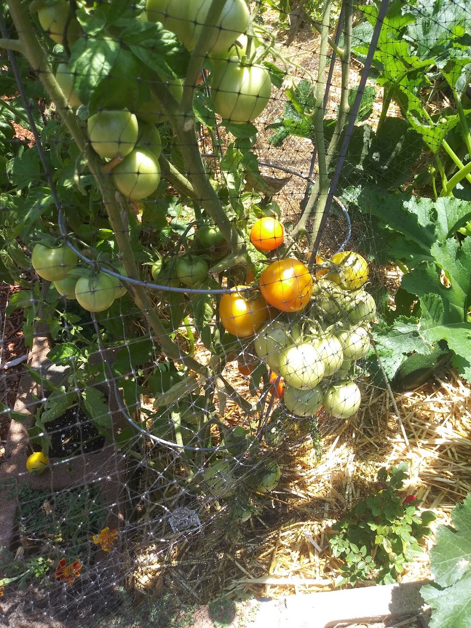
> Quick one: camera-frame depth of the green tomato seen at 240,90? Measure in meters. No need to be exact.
It's 0.69 meters away.
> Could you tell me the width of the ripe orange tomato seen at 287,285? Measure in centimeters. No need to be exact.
Roughly 6 centimeters.
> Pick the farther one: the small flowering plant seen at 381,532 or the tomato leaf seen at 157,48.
The small flowering plant is further away.
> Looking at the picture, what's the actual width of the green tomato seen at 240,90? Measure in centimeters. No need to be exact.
Looks like 7 centimeters.
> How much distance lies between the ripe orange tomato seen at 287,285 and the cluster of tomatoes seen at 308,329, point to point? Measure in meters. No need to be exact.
~0.08 meters
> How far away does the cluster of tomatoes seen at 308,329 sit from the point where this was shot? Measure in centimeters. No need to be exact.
It's 87 centimeters away.
